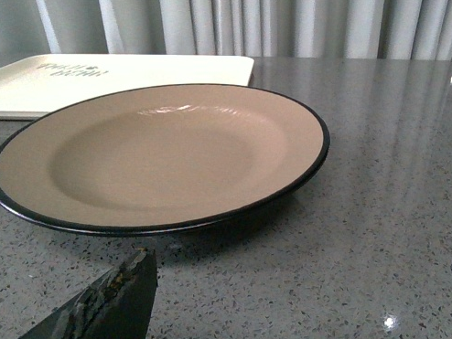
> How far off are the gripper fingertips from the plate at (166, 158)?
Options: 35.1 centimeters | 21.8 centimeters
21.8 centimeters
